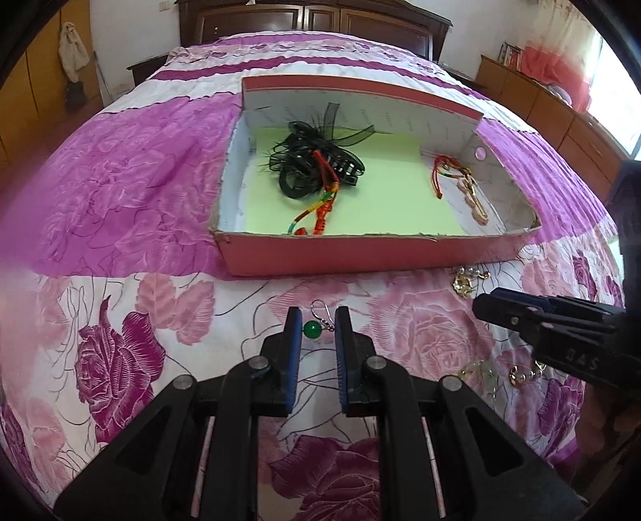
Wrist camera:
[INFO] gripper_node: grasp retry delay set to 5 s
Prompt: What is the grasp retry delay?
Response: 5 s

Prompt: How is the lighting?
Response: The room is lit by daylight, with a bright window on the right.

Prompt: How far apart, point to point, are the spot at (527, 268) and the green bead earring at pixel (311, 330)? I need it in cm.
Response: about 23.1 cm

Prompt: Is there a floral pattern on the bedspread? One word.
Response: Yes

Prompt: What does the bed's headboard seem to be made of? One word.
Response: Wood

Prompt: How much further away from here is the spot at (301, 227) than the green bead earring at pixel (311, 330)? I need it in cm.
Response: about 6.1 cm

